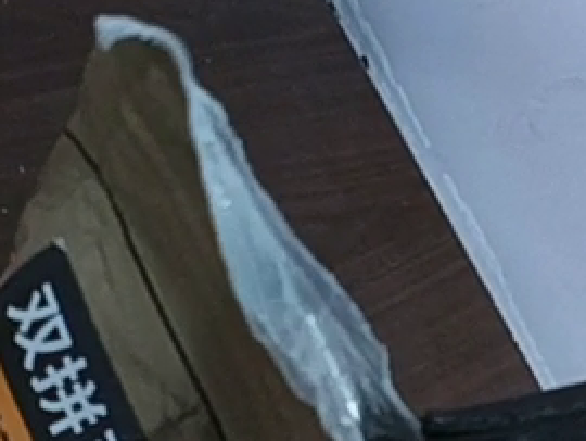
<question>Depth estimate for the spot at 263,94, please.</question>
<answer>56 centimeters</answer>
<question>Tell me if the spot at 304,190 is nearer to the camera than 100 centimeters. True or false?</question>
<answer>True</answer>
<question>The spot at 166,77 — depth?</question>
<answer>10 centimeters</answer>
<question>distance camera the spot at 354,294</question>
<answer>51 centimeters</answer>
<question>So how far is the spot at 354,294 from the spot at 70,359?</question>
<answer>41 centimeters</answer>
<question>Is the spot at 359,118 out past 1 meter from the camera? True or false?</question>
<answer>False</answer>
